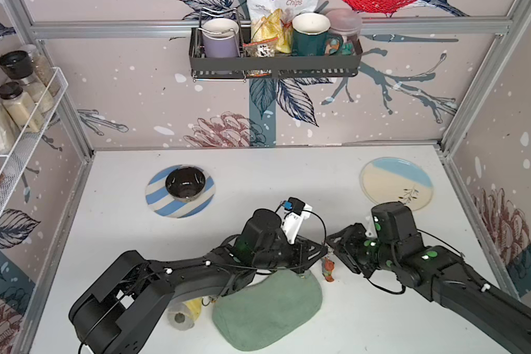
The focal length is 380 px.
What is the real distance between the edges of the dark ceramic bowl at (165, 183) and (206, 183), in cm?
11.6
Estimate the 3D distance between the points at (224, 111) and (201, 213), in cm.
34.0
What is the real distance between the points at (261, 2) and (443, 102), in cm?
71.8
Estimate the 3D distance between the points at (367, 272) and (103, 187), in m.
0.793
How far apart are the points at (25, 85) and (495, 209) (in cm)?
122.8
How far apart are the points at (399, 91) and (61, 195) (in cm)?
107.7
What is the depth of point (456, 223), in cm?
107.7
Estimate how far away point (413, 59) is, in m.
1.070
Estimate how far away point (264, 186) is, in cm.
112.7
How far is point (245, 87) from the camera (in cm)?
114.1
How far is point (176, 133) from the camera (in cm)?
124.4
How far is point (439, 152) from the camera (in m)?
1.250
